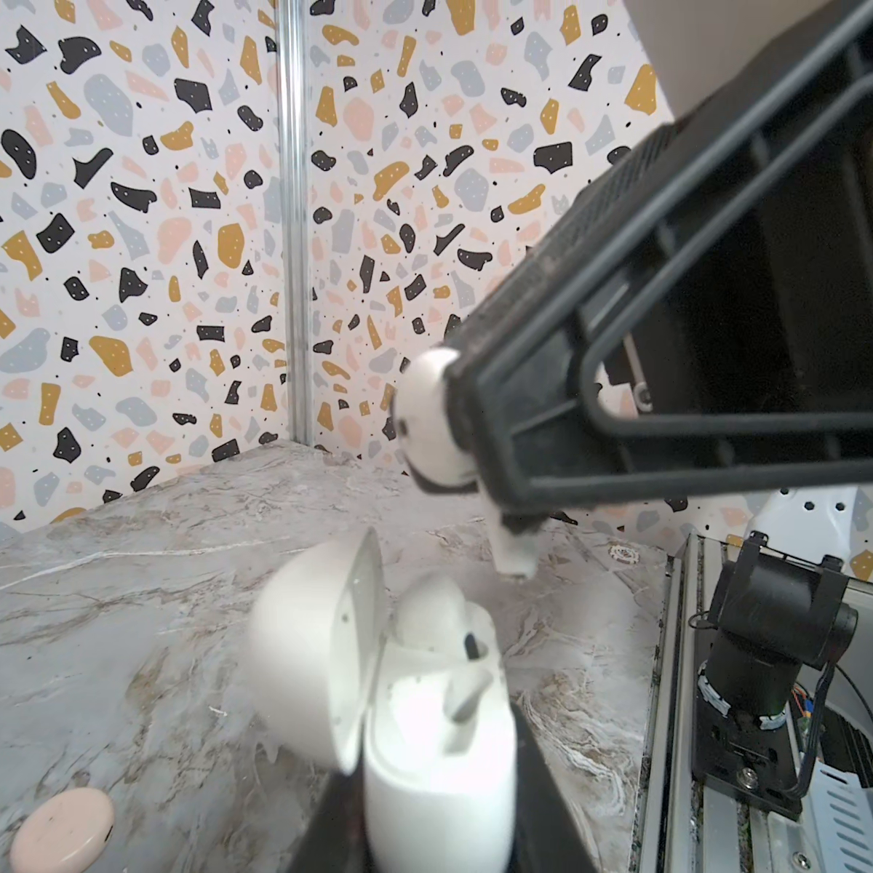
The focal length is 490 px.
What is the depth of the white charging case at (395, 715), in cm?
7.2
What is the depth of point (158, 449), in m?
0.76
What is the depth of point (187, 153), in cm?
69.5
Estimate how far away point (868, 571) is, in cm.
64.3
